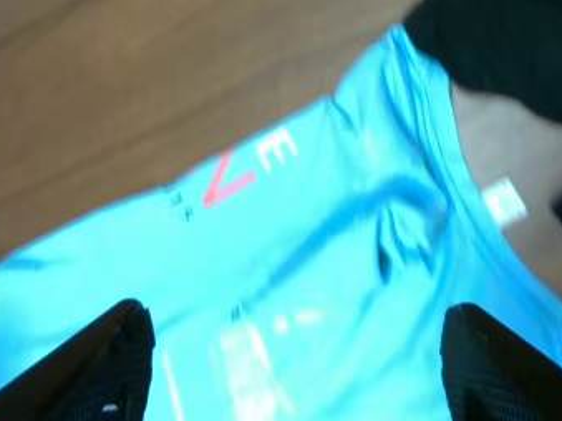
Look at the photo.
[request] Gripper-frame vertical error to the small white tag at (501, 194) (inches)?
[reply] 5.4 inches down
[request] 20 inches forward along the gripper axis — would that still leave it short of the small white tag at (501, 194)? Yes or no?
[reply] No
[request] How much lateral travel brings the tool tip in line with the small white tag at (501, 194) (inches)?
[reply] 6.0 inches right
